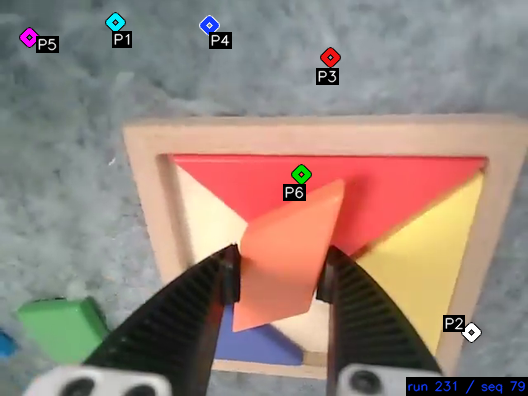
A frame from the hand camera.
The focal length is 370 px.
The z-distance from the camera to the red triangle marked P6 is five inches.
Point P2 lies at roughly six inches from the camera.
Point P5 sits five inches from the camera.
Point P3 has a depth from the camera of four inches.
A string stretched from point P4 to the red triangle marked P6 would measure two inches.
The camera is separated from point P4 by four inches.
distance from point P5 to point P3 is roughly four inches
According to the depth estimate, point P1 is four inches from the camera.
